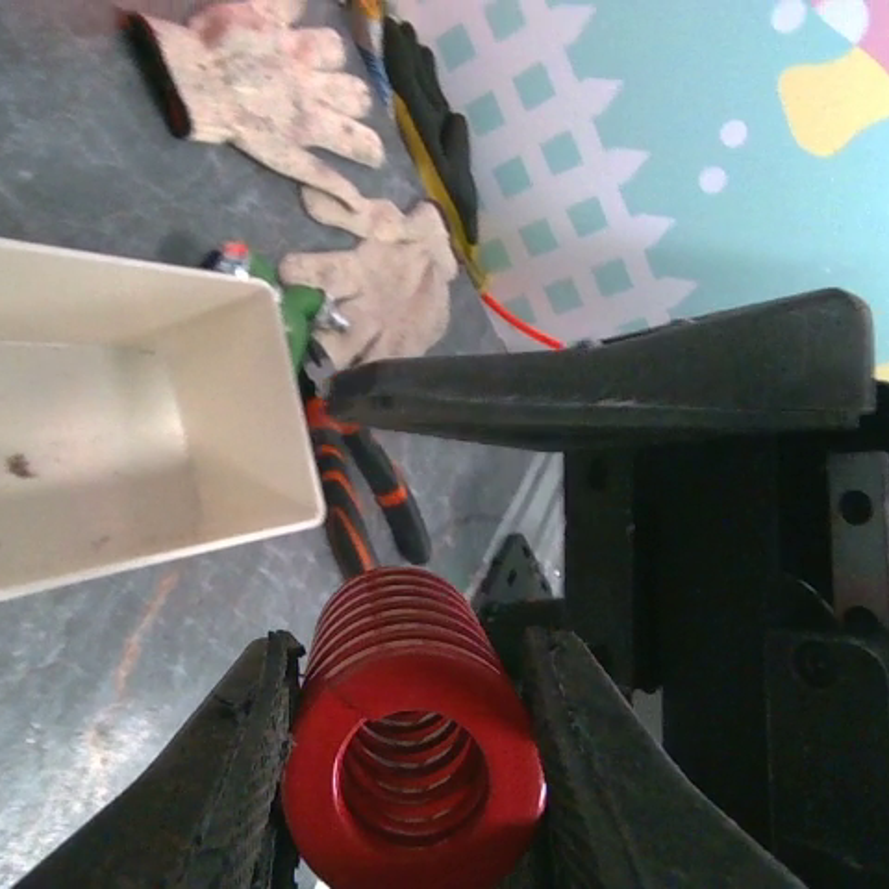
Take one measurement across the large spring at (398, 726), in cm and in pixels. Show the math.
Actual size ≈ 2.6 cm
Endpoints: (293, 726), (530, 726)
Size in pixels = 530 - 293 = 237 px
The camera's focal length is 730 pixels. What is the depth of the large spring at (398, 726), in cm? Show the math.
Distance from the camera = focal length * actual size / size in pixels = 730 * 2.6 / 237 = 8.0 cm
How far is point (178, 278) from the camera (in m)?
0.281
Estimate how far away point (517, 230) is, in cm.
70.5
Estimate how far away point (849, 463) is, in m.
0.109
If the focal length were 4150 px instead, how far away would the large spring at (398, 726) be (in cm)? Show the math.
Distance from the camera = focal length * actual size / size in pixels = 4150 * 2.6 / 237 = 45.5 cm
